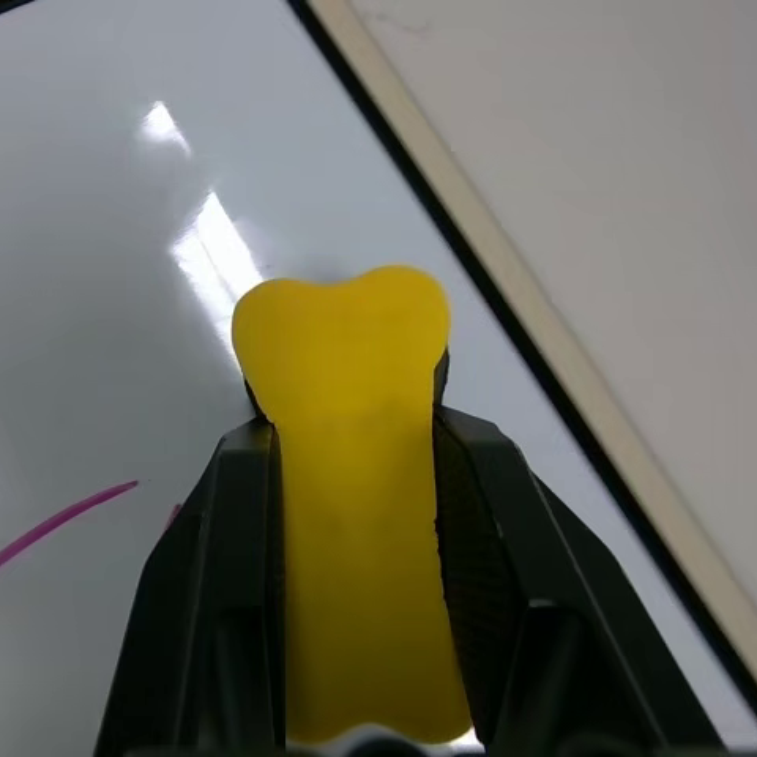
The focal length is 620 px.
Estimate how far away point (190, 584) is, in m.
0.064
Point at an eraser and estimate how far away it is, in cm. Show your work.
Position in the image: (347, 475)
Edge pixels: (339, 283), (361, 723)
Apparent size = sqrt((361 - 339)^2 + (723 - 283)^2) = 441 px
Real size ≈ 6.2 cm
Distance = focal length * real size / apparent size = 620 * 6.2 / 441 = 8.7 cm
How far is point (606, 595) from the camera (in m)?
0.063
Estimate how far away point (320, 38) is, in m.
0.145
